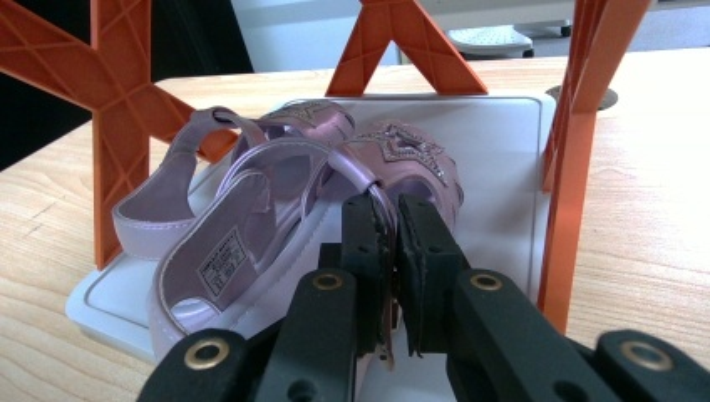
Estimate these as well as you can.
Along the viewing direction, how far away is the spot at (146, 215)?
~16.8 centimetres
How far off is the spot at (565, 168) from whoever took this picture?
~10.7 centimetres
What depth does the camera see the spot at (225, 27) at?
~148.5 centimetres
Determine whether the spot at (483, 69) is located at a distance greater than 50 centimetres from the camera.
no
